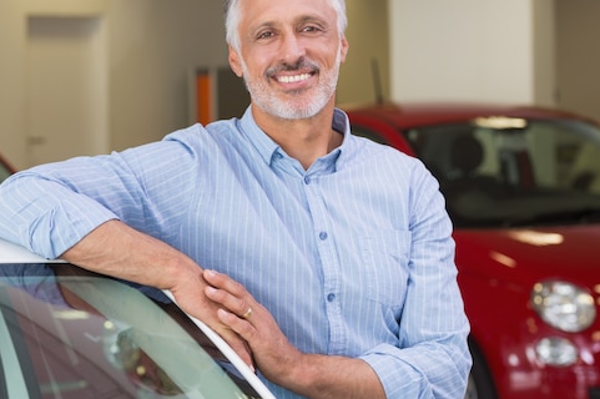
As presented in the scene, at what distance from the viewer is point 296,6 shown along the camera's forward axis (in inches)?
98.5

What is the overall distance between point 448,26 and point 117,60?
4.12 meters

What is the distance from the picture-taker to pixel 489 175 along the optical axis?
6326 mm

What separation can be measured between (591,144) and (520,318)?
63.7 inches

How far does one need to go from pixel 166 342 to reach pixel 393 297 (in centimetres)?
47

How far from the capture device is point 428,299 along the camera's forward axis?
8.07 ft

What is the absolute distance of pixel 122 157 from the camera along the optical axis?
244cm

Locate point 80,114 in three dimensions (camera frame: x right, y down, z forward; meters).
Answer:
(-2.09, -0.82, 13.82)

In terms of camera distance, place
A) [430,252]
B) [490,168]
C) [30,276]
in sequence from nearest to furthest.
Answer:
[30,276], [430,252], [490,168]

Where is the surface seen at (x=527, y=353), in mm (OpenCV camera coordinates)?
(808, 549, 5208)

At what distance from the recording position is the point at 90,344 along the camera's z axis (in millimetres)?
2127

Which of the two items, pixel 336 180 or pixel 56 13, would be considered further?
pixel 56 13

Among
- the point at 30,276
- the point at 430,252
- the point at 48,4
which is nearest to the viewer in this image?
the point at 30,276

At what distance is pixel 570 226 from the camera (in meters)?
5.85

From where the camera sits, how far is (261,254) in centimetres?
243

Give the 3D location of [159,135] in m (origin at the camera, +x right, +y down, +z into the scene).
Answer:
(-1.43, -0.65, 14.76)

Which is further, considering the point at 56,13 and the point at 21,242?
the point at 56,13

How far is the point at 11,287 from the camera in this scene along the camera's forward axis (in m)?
2.10

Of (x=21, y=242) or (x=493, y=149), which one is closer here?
(x=21, y=242)

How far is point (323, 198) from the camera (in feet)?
8.20

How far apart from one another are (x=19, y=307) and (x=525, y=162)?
181 inches

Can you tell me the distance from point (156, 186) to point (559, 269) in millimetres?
3081

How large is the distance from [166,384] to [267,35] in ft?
2.34
